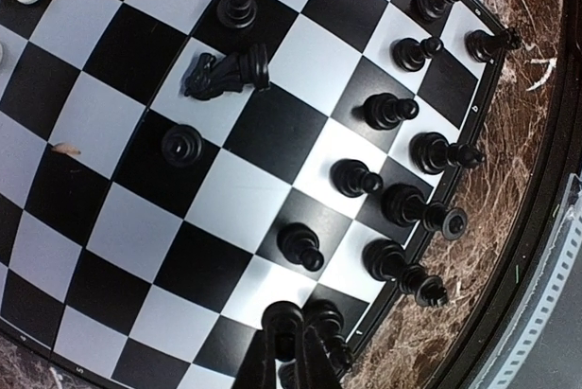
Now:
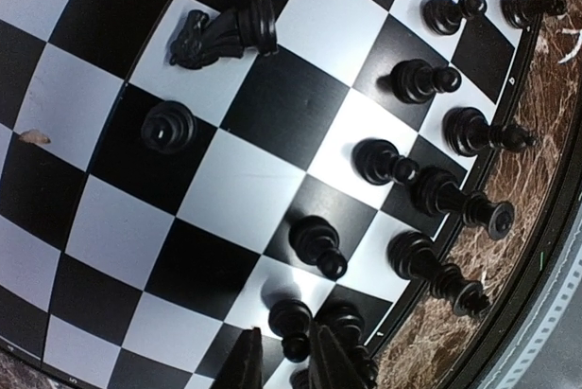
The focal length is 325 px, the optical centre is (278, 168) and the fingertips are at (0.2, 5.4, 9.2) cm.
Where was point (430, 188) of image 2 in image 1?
[397, 201]
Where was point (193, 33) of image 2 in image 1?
[203, 71]
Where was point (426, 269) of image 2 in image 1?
[394, 269]
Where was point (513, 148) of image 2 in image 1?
[466, 164]
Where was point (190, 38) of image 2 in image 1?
[201, 75]
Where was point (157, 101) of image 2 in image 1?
[172, 124]
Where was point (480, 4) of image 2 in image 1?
[437, 45]
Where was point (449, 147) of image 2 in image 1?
[415, 166]
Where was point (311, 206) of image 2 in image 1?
[295, 214]
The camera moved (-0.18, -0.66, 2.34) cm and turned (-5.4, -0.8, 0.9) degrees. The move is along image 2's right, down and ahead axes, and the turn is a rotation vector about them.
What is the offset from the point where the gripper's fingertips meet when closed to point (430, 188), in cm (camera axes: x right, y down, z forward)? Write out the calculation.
Match in image 1: (397, 201)
Lens distortion: too large to triangulate
Estimated depth ~ 10.8 cm
Right of the camera ~ 5.5 cm
Down from the camera ~ 0.7 cm
From the fingertips = (right, down, depth) - fingertips = (5.5, 0.7, 10.8) - (0.2, 5.4, 9.2) = (5.3, -4.7, 1.6) cm
Would closing now pinch that exact spot? no
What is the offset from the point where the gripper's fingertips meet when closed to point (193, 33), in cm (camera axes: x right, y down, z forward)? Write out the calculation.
Match in image 1: (203, 71)
Lens distortion: too large to triangulate
Estimated depth ~ 8.3 cm
Right of the camera ~ -2.4 cm
Down from the camera ~ -3.8 cm
From the fingertips = (right, down, depth) - fingertips = (-2.4, -3.8, 8.3) - (0.2, 5.4, 9.2) = (-2.6, -9.2, -0.9) cm
Would closing now pinch that exact spot? no
